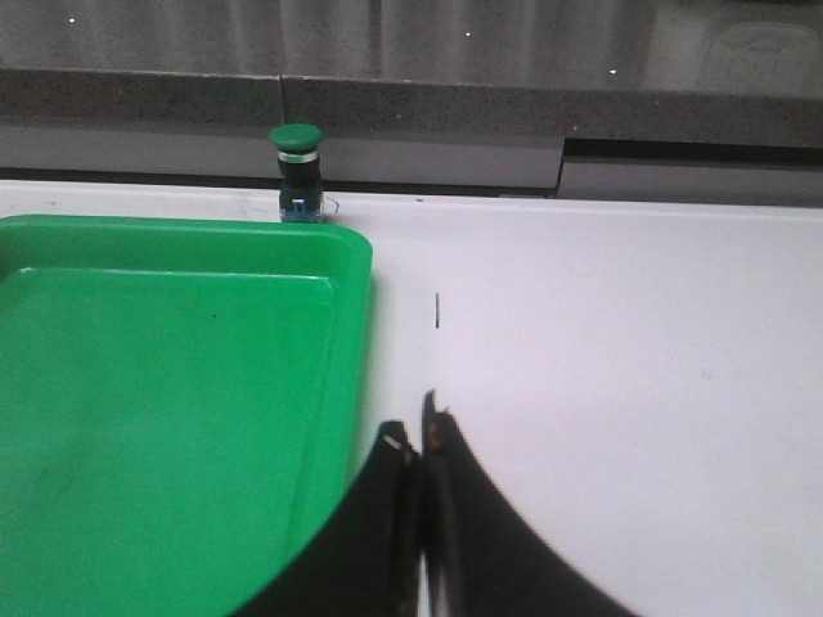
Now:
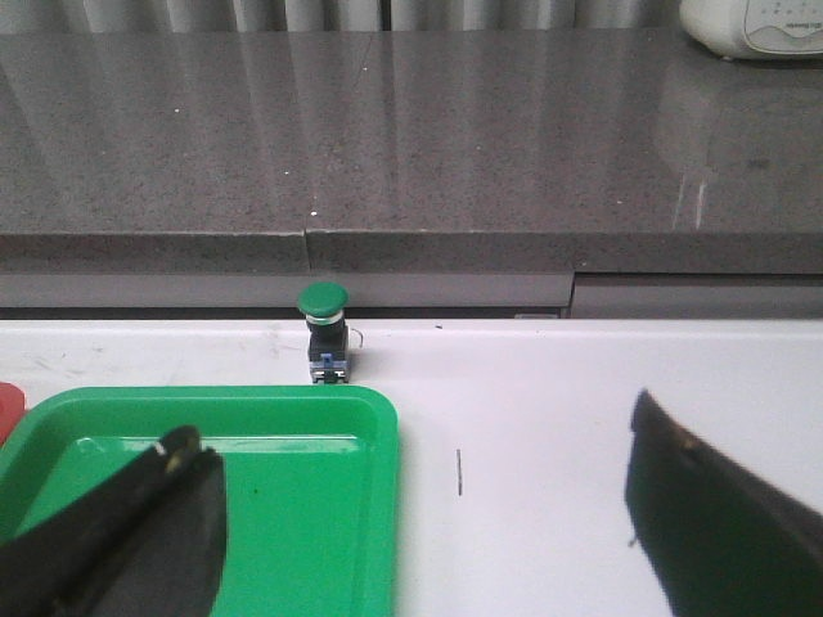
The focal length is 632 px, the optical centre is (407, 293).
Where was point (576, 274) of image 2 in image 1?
[566, 144]
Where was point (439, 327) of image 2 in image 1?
[420, 200]
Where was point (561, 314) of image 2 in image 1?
[548, 195]
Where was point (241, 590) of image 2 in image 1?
[190, 395]
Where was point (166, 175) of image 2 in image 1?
[136, 35]
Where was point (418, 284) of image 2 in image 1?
[400, 153]
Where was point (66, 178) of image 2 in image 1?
[29, 34]
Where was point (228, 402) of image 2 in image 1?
[188, 232]
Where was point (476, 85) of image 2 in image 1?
out of view
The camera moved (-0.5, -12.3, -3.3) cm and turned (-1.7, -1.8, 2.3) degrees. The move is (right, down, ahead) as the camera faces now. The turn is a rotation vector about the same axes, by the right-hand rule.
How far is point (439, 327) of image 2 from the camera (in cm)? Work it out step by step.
Same point in image 1: (420, 200)
Lens distortion: small
Corrected for the turn = (420, 200) rotated by (1.7, 1.8, -2.3) degrees = (436, 180)
Shift in y = 180 - 327 = -147 px
Pixels from centre = 180 - 293 = -113 px
Depth = (focal length * move down - pixels from centre * move ahead) / shift = (632 * (-12.3) - (-113) * (-3.3)) / (-147) = (-7773.6 - 372.9) / (-147) = -8146.5 / (-147) = 55.4 cm
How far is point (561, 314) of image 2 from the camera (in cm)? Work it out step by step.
Same point in image 1: (548, 195)
Lens distortion: small
Corrected for the turn = (548, 195) rotated by (1.7, 1.8, -2.3) degrees = (565, 169)
Shift in y = 169 - 314 = -145 px
Pixels from centre = 169 - 293 = -124 px
Depth = (focal length * move down - pixels from centre * move ahead) / shift = (632 * (-12.3) - (-124) * (-3.3)) / (-145) = (-7773.6 - 409.2) / (-145) = -8182.8 / (-145) = 56.4 cm
